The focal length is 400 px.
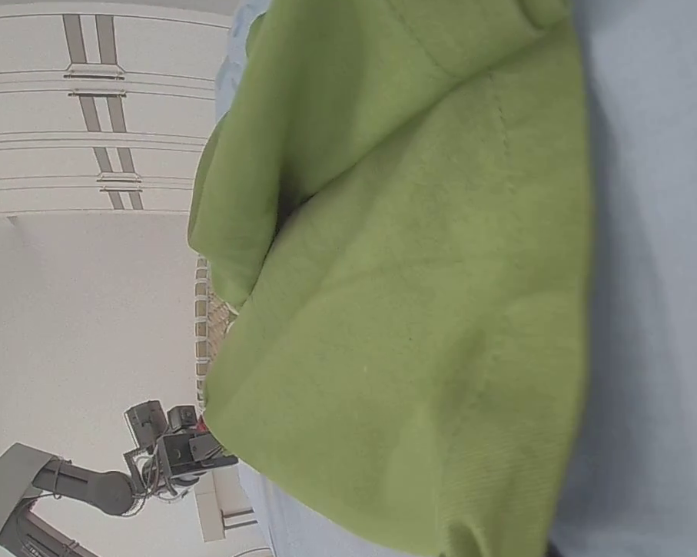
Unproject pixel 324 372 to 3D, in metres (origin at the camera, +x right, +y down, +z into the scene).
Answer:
(-0.010, 0.036, 0.156)

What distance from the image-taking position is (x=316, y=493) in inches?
6.46

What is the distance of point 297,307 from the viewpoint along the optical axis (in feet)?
0.58

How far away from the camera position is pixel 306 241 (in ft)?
0.55

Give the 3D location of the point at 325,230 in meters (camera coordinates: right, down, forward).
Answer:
(-0.009, -0.018, 0.154)

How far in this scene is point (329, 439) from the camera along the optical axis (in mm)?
155

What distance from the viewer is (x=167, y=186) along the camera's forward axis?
2.29 meters

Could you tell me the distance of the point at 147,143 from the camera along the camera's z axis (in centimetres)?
189.6

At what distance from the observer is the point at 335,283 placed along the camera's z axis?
146 millimetres

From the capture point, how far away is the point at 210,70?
151.2cm

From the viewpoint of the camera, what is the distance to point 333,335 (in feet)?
0.48

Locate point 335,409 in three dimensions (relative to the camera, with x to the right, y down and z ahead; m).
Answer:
(-0.006, 0.049, 0.150)
